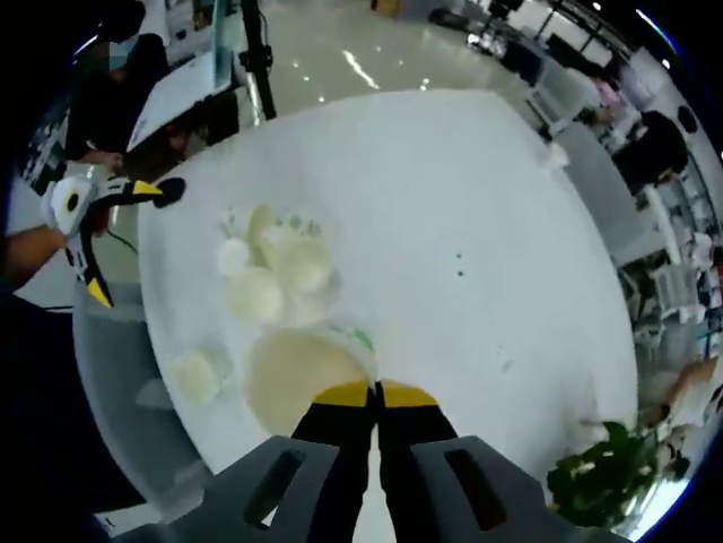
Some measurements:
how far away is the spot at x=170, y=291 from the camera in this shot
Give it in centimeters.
33.5 centimeters.

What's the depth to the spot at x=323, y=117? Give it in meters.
0.470 meters.

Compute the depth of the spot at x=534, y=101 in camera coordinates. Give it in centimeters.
128.8 centimeters.

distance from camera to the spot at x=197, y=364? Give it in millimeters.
251 millimeters.

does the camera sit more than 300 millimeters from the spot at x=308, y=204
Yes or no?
Yes.

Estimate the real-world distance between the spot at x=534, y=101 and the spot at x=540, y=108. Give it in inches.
4.4 inches.

